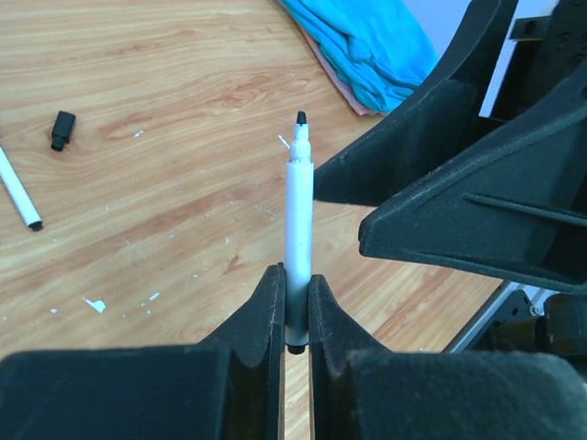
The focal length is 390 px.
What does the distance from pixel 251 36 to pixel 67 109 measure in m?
0.237

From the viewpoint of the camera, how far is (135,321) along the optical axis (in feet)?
0.988

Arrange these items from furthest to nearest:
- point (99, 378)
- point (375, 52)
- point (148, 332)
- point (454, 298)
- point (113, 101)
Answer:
point (375, 52) → point (454, 298) → point (113, 101) → point (148, 332) → point (99, 378)

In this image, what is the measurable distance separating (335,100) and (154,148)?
0.820 feet

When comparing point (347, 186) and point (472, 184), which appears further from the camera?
point (347, 186)

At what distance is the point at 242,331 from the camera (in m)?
0.087

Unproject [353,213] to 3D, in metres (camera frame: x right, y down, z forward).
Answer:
(0.070, -0.007, 0.449)

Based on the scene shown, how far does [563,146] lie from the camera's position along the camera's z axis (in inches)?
4.66

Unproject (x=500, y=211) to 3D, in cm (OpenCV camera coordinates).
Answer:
(6.6, -0.3, 12.2)

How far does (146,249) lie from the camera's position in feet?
1.068

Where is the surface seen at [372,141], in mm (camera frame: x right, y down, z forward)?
(33, -33, 163)

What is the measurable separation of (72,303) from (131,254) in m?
0.056

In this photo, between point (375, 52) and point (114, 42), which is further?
point (375, 52)

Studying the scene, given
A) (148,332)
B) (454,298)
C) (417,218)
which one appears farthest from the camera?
(454,298)

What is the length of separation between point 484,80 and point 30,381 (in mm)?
189

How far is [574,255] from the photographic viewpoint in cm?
12.8

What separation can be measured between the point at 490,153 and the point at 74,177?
0.316m

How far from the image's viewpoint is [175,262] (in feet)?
1.092

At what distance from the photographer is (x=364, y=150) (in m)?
0.164

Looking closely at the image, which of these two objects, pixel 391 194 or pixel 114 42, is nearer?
pixel 391 194

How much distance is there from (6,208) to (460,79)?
0.316m

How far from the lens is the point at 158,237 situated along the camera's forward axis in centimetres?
33.4

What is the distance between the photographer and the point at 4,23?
1.116 feet
